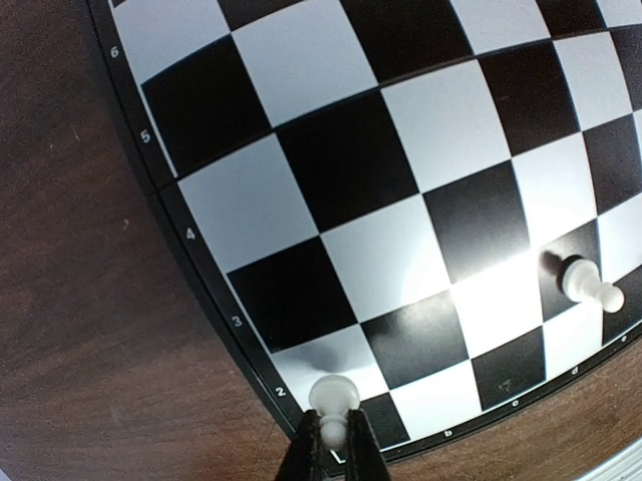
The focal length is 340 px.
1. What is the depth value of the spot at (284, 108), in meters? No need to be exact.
approximately 0.09 m
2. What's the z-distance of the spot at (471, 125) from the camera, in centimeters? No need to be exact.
approximately 9 cm
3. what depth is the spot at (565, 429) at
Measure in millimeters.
approximately 151 mm
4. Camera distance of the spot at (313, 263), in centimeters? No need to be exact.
approximately 10 cm
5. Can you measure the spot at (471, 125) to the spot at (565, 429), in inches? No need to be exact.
approximately 7 in
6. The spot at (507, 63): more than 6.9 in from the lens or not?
nope
